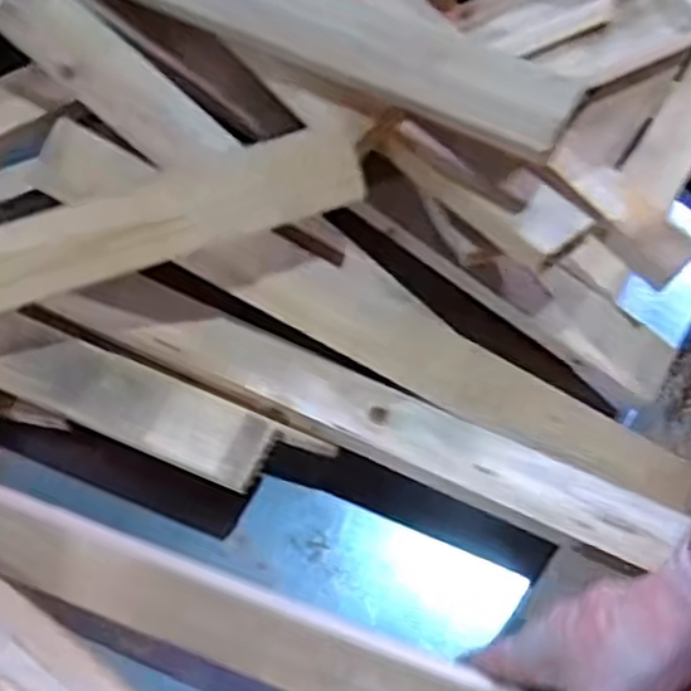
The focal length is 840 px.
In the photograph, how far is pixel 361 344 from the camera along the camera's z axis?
0.581m

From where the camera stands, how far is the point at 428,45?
1.752ft

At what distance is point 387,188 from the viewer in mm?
601

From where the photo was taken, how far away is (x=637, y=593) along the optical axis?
0.444 meters

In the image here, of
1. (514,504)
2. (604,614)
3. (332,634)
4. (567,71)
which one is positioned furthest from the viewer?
(567,71)

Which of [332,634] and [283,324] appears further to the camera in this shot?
[283,324]

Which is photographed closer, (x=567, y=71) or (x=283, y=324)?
(x=283, y=324)

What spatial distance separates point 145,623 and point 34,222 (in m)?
0.266

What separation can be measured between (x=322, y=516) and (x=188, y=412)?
126mm

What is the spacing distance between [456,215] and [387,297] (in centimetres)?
7.5

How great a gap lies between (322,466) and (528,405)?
0.150m

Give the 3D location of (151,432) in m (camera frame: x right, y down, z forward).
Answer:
(-0.128, 0.058, 0.565)

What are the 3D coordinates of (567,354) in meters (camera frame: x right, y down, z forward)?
(0.158, 0.006, 0.594)

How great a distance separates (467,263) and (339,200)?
0.312 ft

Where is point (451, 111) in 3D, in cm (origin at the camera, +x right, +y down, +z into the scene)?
(6.5, -14.2, 52.5)

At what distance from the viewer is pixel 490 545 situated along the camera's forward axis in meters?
0.567

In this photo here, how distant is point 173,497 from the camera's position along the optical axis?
624mm

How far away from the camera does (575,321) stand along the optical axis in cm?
58.9

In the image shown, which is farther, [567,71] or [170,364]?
[567,71]

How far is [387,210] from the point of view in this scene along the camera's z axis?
60.6cm

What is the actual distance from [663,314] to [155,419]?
16.92 inches

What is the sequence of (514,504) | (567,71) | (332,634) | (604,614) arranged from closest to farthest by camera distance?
(604,614)
(332,634)
(514,504)
(567,71)

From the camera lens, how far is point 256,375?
587mm
